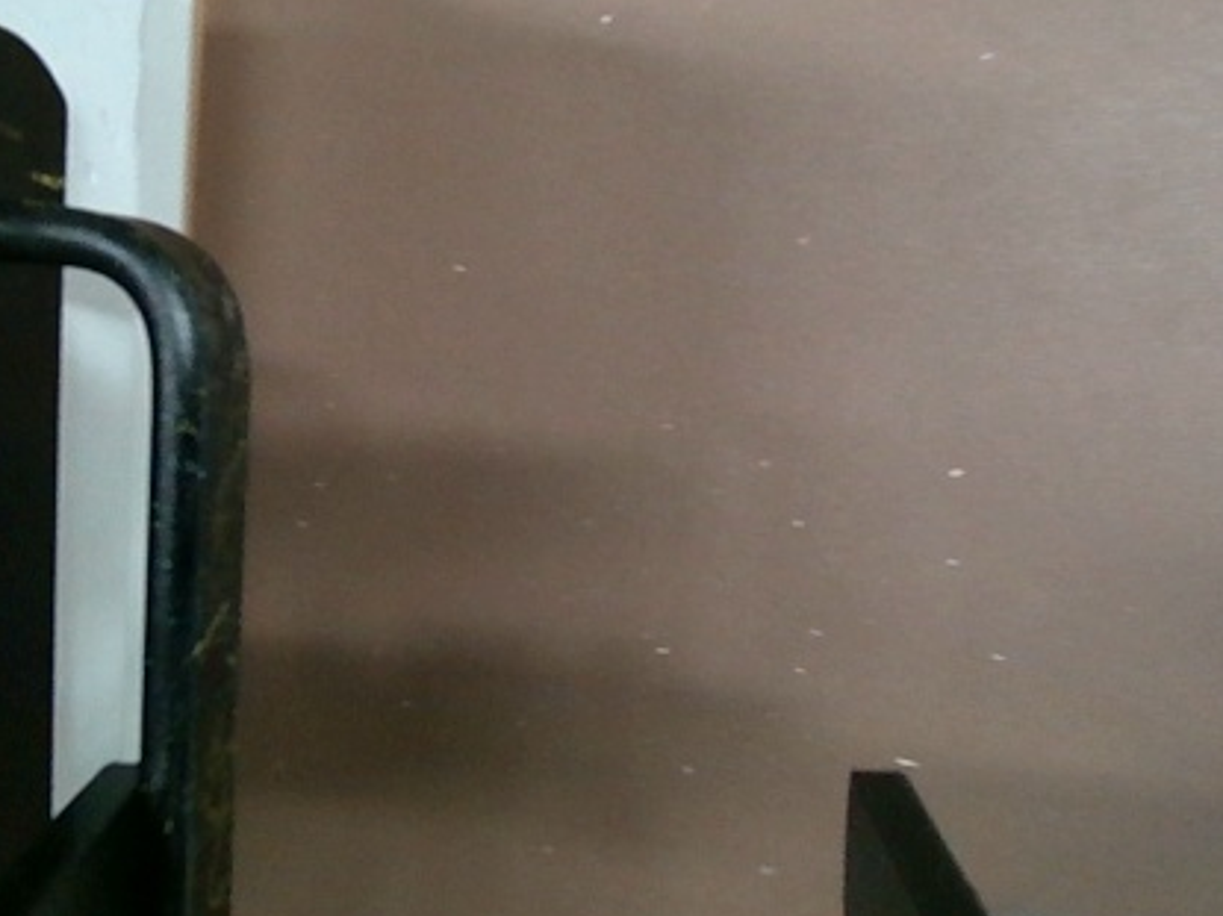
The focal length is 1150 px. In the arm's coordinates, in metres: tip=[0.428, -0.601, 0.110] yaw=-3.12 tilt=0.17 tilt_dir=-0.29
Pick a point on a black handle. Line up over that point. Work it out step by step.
Black handle: at (195, 540)
Where the gripper would land: (622, 638)
Gap right in the image: about -0.026 m
Gap up in the image: about 0.050 m
Image right, in the arm's axes = (cos(yaw), sin(yaw)) = (cos(-3.12), sin(-3.12)) = (-1.000, -0.022)
Image up, in the arm's axes = (-sin(yaw), cos(yaw)) = (0.022, -1.000)
Move = gap right * image right + gap up * image up = -0.026 * (-1.000, -0.022) + 0.050 * (0.022, -1.000) = (0.027, -0.049) m
Goal = tip + move = (0.428, -0.601) + (0.027, -0.049) = (0.455, -0.650) m
Length of the move = sqrt(0.027^2 + (-0.049)^2) = 0.056 m
Lined up before the move (within 0.02 m)? 0.056 >= 0.02, so no
